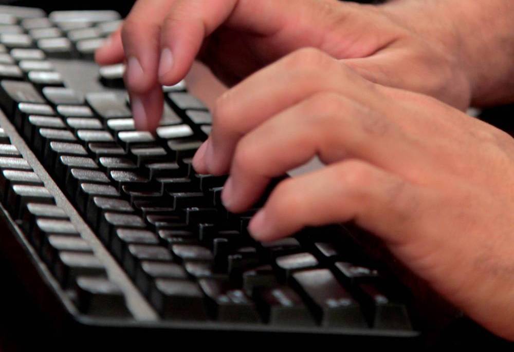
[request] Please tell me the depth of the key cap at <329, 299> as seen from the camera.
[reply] around 42.7 centimetres
